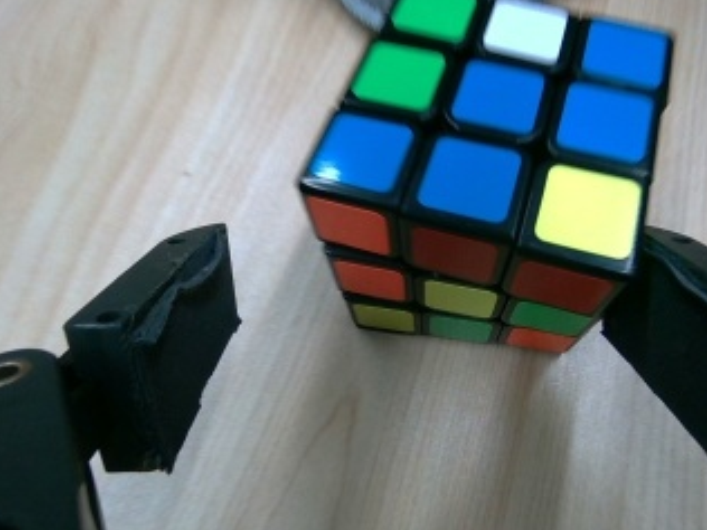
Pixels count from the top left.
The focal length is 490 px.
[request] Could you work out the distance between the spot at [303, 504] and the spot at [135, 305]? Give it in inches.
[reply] 2.6 in
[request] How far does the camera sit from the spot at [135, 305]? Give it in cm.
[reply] 7.2 cm
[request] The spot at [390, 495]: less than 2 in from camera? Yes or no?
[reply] no
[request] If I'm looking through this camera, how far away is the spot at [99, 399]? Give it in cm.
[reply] 7.0 cm
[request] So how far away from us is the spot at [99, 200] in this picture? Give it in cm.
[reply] 15.2 cm
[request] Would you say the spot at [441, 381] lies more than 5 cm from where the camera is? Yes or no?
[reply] yes
